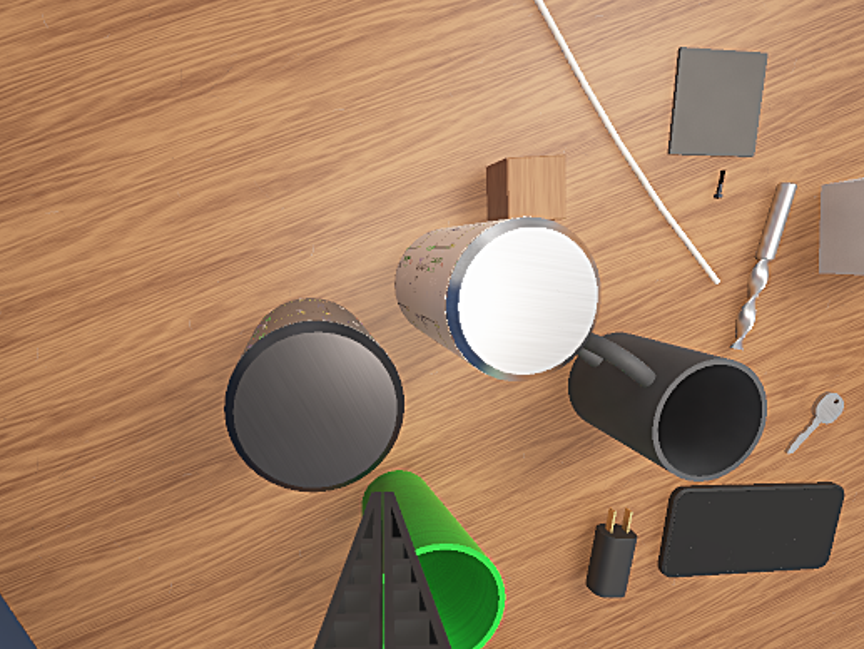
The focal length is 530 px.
After a 0.9 inches push forward along its pointing axis, is the end effector still shy of the can located at (313, 398)?
a) No
b) Yes
Answer: b) Yes
As viewed from the wrist camera, by how much is the cup located at (447, 572) above or below the gripper's line?
a) down 4.1 inches
b) up 4.1 inches
Answer: a) down 4.1 inches
gripper pushed 4 inches where it points... still short of the mug located at (692, 415)?
a) No
b) Yes
Answer: b) Yes
Which direction, left or right, aligns the end effector with the block located at (527, 188)?
a) left
b) right
Answer: b) right
